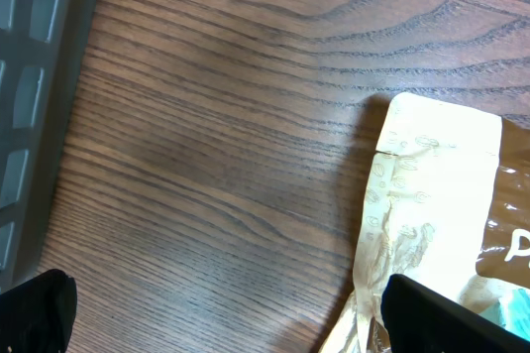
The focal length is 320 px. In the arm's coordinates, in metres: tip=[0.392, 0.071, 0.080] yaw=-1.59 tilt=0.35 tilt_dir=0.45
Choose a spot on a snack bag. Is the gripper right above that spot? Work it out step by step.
Snack bag: at (451, 230)
Going straight down, the gripper lands at: (248, 214)
Error right in the picture: about 0.082 m
Error up in the picture: about 0.010 m, ignoring height (the point only appears below the landing spot because of the viewpoint)
Picture right, in the arm's axes = (cos(yaw), sin(yaw)) = (cos(-1.59), sin(-1.59)) = (-0.019, -1.000)
Picture up, in the arm's axes = (-sin(yaw), cos(yaw)) = (1.000, -0.019)
Move = error right * picture right + error up * picture up = 0.082 * (-0.019, -1.000) + 0.010 * (1.000, -0.019) = (0.008, -0.082) m
Goal = tip + move = (0.392, 0.071) + (0.008, -0.082) = (0.400, -0.011) m
Length of the move = sqrt(0.008^2 + (-0.082)^2) = 0.082 m
Lined up (within 0.02 m)? 0.082 >= 0.02, so no
